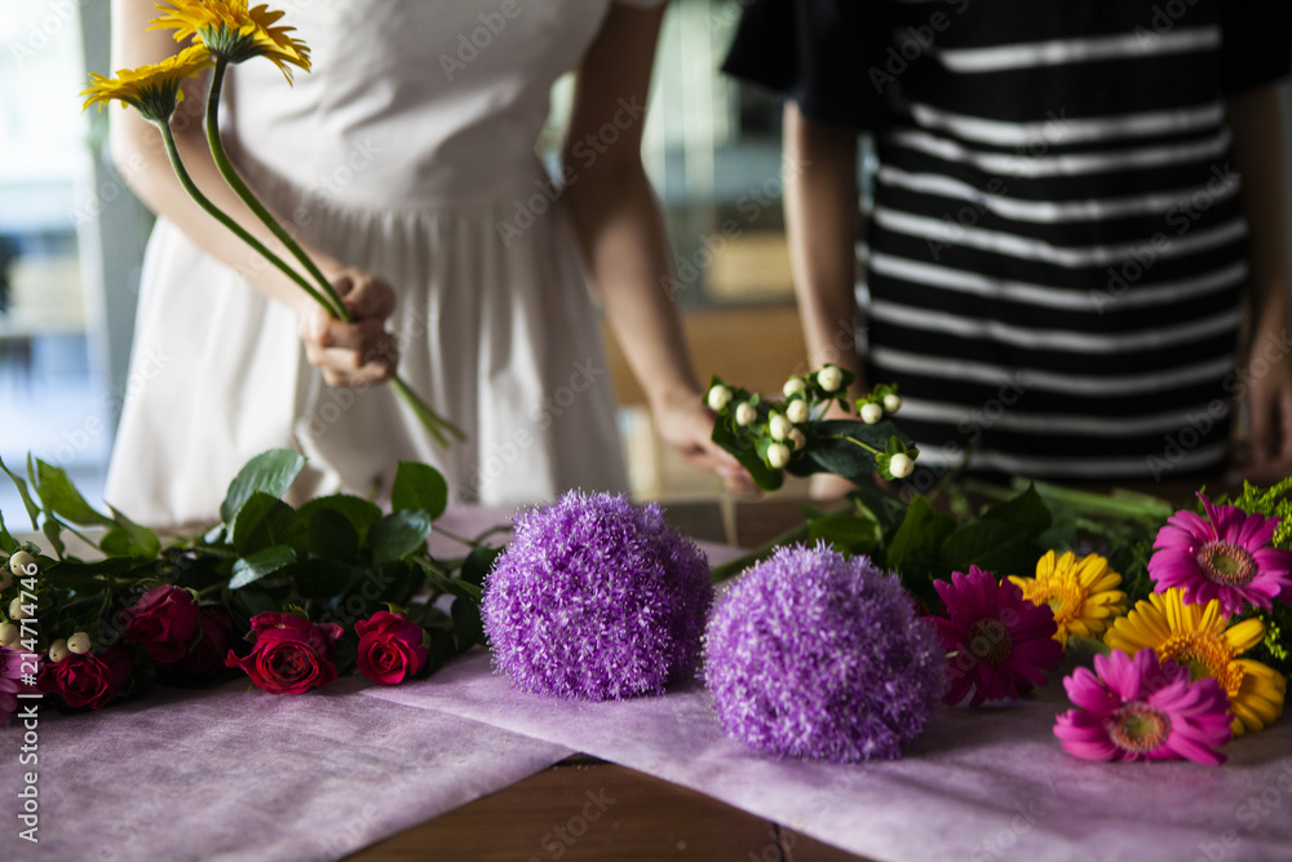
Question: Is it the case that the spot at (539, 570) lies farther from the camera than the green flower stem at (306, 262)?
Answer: No

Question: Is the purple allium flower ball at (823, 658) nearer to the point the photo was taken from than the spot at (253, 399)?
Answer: Yes

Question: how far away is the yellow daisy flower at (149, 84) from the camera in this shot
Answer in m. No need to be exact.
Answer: About 0.86 m.

